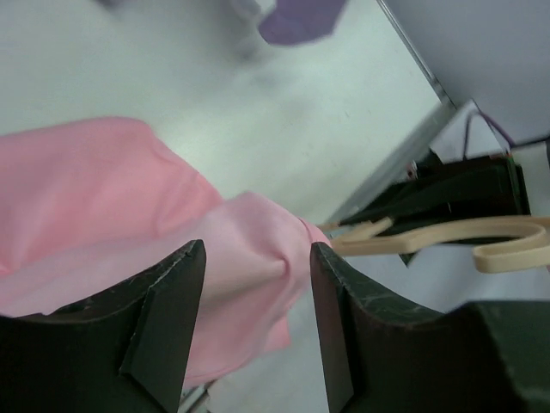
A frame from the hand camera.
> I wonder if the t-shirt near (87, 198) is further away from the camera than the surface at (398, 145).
Nope
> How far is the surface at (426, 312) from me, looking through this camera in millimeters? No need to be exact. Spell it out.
Seventy-three millimetres
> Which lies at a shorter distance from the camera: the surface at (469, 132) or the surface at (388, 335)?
The surface at (388, 335)
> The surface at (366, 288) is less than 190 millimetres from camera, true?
Yep
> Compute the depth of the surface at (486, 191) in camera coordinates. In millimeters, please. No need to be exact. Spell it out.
Two hundred forty millimetres
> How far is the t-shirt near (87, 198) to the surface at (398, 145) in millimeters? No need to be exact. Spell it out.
Five hundred twenty-three millimetres
